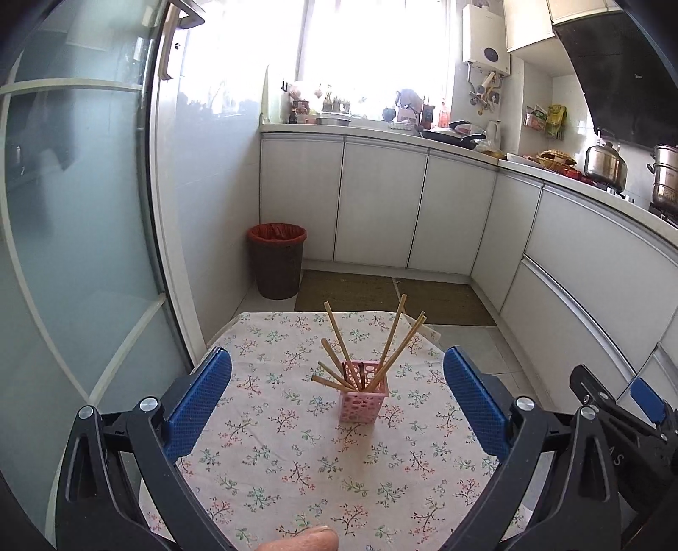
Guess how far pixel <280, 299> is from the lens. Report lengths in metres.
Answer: 1.213 metres
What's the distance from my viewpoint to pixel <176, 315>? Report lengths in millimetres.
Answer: 435 millimetres
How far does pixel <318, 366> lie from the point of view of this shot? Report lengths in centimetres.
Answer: 54.8 centimetres
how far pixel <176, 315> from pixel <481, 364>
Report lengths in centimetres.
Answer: 105.9 centimetres
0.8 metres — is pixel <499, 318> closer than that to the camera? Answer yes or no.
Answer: no
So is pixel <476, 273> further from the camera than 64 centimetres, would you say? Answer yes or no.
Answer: yes
